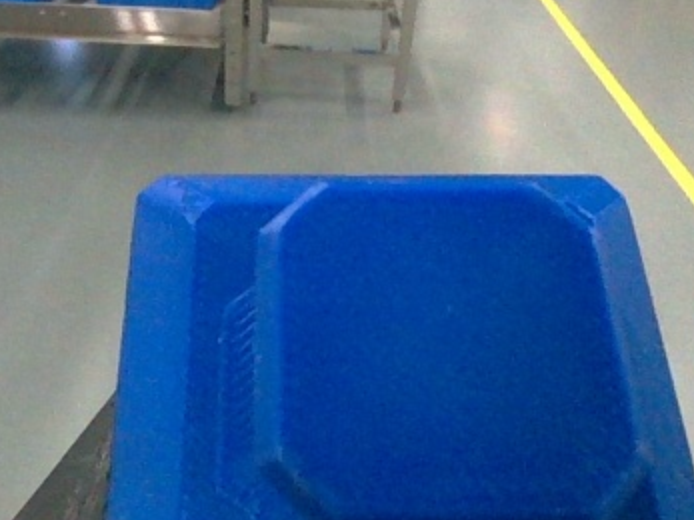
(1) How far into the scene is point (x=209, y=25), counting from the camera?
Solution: 2234 mm
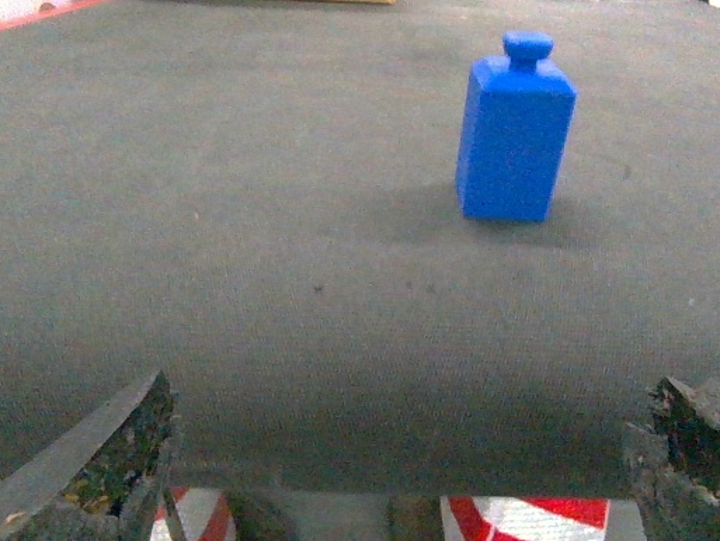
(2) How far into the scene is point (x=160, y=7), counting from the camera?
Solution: 930 mm
